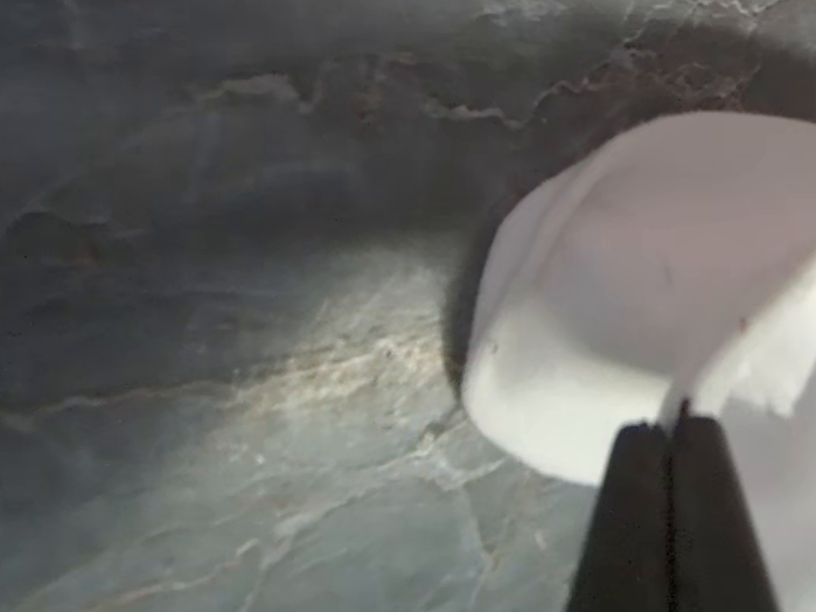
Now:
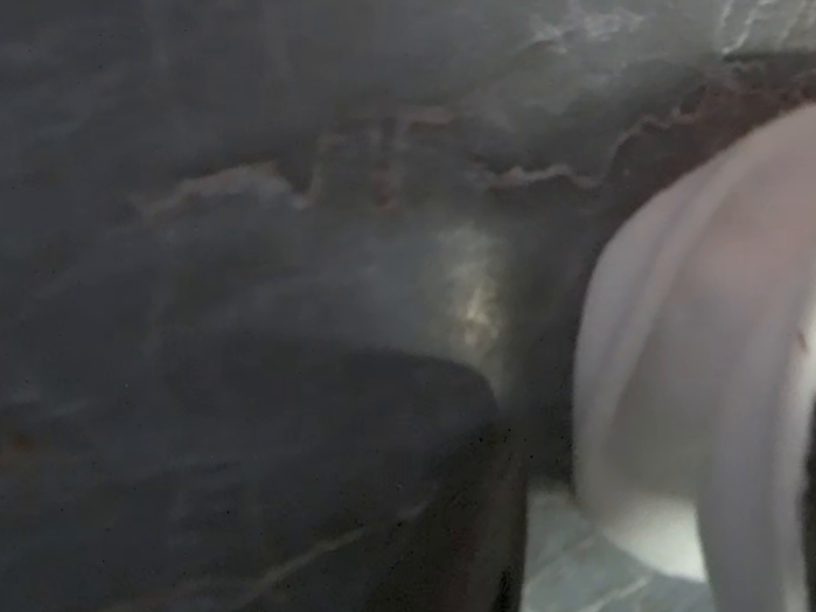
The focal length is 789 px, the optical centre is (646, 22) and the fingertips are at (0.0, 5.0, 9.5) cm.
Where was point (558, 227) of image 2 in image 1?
[489, 154]
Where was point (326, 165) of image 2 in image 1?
[325, 83]
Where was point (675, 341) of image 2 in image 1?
[552, 288]
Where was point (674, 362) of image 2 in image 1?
[548, 304]
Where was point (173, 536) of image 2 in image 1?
[187, 343]
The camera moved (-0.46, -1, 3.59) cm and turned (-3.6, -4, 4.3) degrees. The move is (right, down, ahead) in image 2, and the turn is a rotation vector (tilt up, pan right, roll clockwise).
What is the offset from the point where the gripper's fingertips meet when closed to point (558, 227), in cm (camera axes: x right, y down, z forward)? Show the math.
Match in image 1: (489, 154)
Lens distortion: small
With the camera's turn undone = (489, 154) rotated by (3.6, 4, -4.3) degrees = (555, 111)
Parallax in y = 111 - 227 = -116 px
Pixels from centre = 111 - 22 = 89 px
Depth = (focal length * move down - pixels from centre * move ahead) / parallax = (789 * (-1) - 89 * 3.59) / (-116) = (-789 - 319.51) / (-116) = -1108.51 / (-116) = 9.6 cm
Right of the camera: about -1.1 cm
Down from the camera: about 2.3 cm
Offset = (right, down, depth) - fingertips = (-1.1, 2.3, 9.6) - (0.0, 5.0, 9.5) = (-1.1, -2.7, 0.1) cm
Between the fingers? no
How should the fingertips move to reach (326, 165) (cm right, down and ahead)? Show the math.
Match in image 1: (325, 83)
Lens distortion: small
With the camera's turn undone = (325, 83) rotated by (3.6, 4, -4.3) degrees = (392, 54)
Parallax in y = 54 - 165 = -111 px
Pixels from centre = 54 - 22 = 32 px
Depth = (focal length * move down - pixels from centre * move ahead) / parallax = (789 * (-1) - 32 * 3.59) / (-111) = (-789 - 114.88) / (-111) = -903.88 / (-111) = 8.1 cm
Right of the camera = (x - centre x) * depth / focal length = (326 - 646) * 8.1 / 789 = -3.3 cm
Down from the camera = (y - centre y) * depth / focal length = (165 - 22) * 8.1 / 789 = 1.5 cm
Offset = (right, down, depth) - fingertips = (-3.3, 1.5, 8.1) - (0.0, 5.0, 9.5) = (-3.3, -3.5, -1.4) cm
Between the fingers? no
